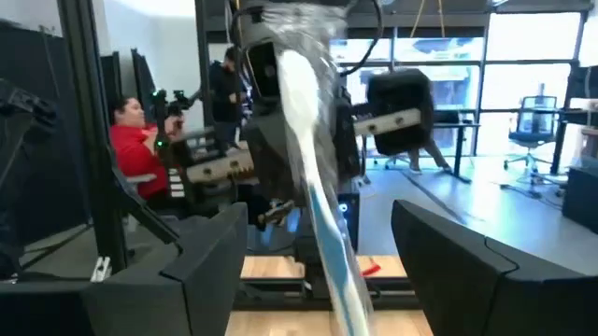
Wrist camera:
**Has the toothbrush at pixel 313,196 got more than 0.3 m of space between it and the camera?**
No.

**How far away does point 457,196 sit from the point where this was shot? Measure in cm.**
336.3 cm.

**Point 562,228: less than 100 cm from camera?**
No.

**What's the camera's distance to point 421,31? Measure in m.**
4.277 m.

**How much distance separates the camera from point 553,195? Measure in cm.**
322.6 cm.

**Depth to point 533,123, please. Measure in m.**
4.152 m.

